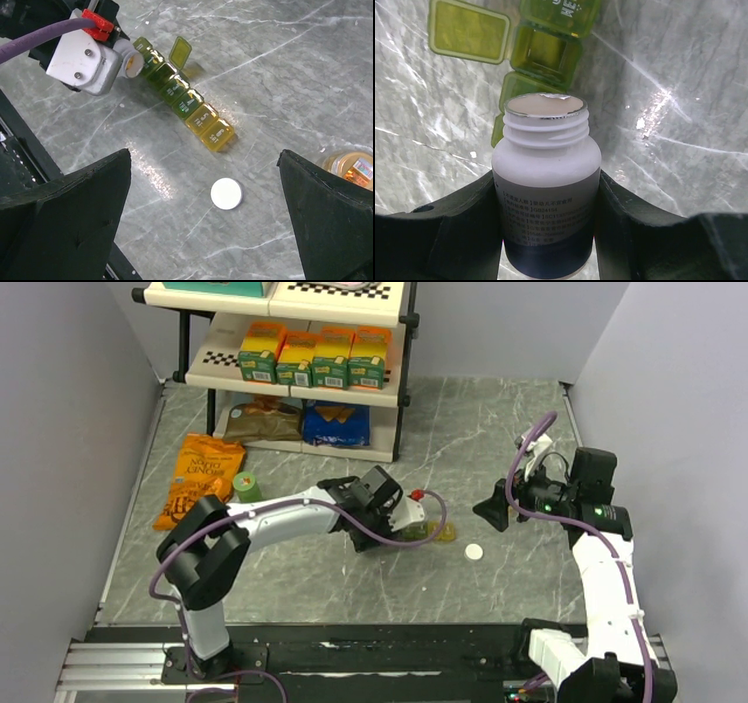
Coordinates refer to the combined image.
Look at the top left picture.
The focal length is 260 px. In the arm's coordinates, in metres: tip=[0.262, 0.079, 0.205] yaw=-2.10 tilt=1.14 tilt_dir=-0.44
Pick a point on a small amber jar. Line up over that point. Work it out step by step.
Small amber jar: at (355, 168)
Going straight down, the gripper lands at: (238, 175)
Error right in the picture ≈ 0.113 m
Error up in the picture ≈ 0.000 m
Picture right, in the arm's axes = (cos(yaw), sin(yaw)) = (cos(-2.10), sin(-2.10)) = (-0.505, -0.863)
Picture up, in the arm's axes = (-sin(yaw), cos(yaw)) = (0.863, -0.505)
Move = error right × picture right + error up × picture up = 0.113 × (-0.505, -0.863) + 0.000 × (0.863, -0.505) = (-0.057, -0.098) m
Target = tip + move = (0.262, 0.079) + (-0.057, -0.098) = (0.205, -0.019) m
Distance to move = √((-0.057)² + (-0.098)²) = 0.113 m
Lined up before the move (within 0.02 m)? 0.113 ≥ 0.02, so no
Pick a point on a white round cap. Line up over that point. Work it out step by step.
White round cap: at (226, 193)
Going straight down, the gripper lands at: (238, 175)
Error right in the picture ≈ -0.014 m
Error up in the picture ≈ -0.023 m
Picture right, in the arm's axes = (cos(yaw), sin(yaw)) = (cos(-2.10), sin(-2.10)) = (-0.505, -0.863)
Picture up, in the arm's axes = (-sin(yaw), cos(yaw)) = (0.863, -0.505)
Move = error right × picture right + error up × picture up = -0.014 × (-0.505, -0.863) + (-0.023) × (0.863, -0.505) = (-0.013, 0.024) m
Target = tip + move = (0.262, 0.079) + (-0.013, 0.024) = (0.249, 0.103) m
Distance to move = √((-0.013)² + 0.024²) = 0.027 m
Lined up before the move (within 0.02 m)? 0.027 ≥ 0.02, so no
